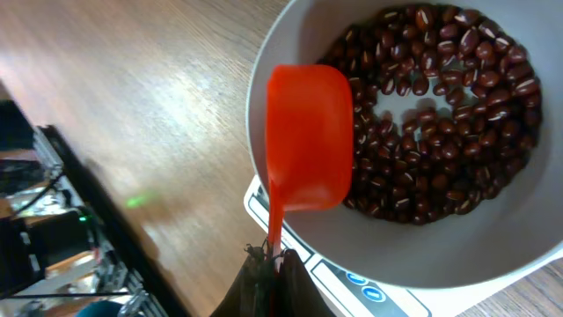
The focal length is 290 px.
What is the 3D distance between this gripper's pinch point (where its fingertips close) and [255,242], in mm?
183

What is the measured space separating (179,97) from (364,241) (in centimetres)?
23.2

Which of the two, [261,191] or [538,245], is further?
[261,191]

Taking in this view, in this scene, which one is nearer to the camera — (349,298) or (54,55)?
(349,298)

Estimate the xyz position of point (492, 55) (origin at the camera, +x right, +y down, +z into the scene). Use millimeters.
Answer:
(85, -41, 113)

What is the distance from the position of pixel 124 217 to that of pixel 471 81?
437 millimetres

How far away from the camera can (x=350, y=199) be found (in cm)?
14.7

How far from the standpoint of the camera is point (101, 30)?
1.125 ft

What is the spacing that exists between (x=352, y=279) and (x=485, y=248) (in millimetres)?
108

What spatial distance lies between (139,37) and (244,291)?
0.321 meters

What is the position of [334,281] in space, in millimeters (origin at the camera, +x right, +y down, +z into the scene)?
(41, 90, 208)

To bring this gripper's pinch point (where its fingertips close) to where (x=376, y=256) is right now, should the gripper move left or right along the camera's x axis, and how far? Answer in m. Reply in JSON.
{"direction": "right", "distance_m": 0.043}

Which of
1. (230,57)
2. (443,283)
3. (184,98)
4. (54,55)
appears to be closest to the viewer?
(443,283)

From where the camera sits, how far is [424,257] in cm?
11.8

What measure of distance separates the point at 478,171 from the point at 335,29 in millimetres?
89

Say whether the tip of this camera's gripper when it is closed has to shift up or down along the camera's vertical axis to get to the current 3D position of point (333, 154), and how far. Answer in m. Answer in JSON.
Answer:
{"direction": "up", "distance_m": 0.036}

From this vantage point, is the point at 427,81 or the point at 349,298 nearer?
the point at 427,81

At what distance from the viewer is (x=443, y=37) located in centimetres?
12.1

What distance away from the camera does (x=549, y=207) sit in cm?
9.5

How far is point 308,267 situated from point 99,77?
349mm

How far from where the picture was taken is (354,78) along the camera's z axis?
0.139 metres

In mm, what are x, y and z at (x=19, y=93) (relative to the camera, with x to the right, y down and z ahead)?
(-501, -123, 547)

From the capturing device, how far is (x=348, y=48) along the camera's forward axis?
13.8 centimetres

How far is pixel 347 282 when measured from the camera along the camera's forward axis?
0.201 metres

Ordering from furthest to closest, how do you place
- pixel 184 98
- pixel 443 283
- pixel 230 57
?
1. pixel 184 98
2. pixel 230 57
3. pixel 443 283

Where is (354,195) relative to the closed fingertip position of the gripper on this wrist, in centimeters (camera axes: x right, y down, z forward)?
(3.9, -1.5, 5.3)

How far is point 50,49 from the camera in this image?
432mm
